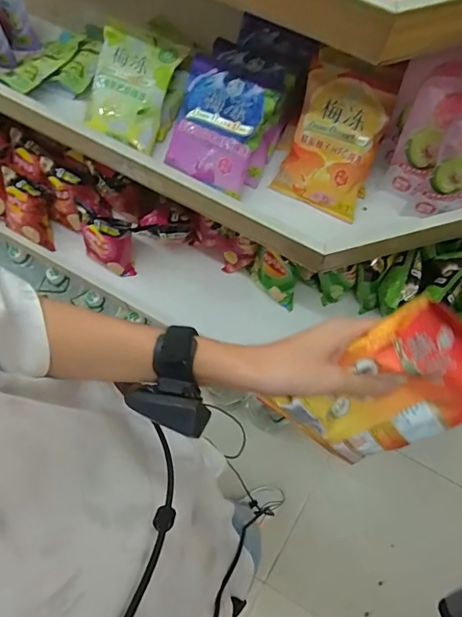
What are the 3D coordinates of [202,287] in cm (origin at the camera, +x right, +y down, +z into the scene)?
(-8.0, -5.5, 122.2)

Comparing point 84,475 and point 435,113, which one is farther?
point 435,113

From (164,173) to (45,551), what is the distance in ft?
2.160

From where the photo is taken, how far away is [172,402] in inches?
14.42

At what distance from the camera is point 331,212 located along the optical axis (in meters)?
0.776

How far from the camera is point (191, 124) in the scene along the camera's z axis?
76.9 centimetres

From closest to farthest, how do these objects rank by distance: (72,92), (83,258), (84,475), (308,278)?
(84,475) → (72,92) → (308,278) → (83,258)

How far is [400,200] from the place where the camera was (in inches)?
31.27

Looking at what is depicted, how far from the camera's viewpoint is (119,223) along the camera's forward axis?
3.425 ft

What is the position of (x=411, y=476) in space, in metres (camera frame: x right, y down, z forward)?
(0.655, 0.608, 1.483)

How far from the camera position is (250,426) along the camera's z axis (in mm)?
1652

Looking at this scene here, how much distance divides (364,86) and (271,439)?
1.264m

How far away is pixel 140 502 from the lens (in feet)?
1.161

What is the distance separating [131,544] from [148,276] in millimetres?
1006

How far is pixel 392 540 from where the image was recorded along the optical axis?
1.361 meters

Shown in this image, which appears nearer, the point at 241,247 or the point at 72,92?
the point at 72,92

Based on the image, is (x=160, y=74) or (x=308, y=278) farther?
(x=308, y=278)

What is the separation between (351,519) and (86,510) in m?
1.481

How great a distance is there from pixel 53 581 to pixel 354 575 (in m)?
1.448

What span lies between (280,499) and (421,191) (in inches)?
40.83

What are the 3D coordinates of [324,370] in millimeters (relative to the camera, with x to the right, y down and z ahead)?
(79, 53, 355)

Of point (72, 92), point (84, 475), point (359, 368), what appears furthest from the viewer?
point (72, 92)

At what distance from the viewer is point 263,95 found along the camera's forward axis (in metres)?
0.735
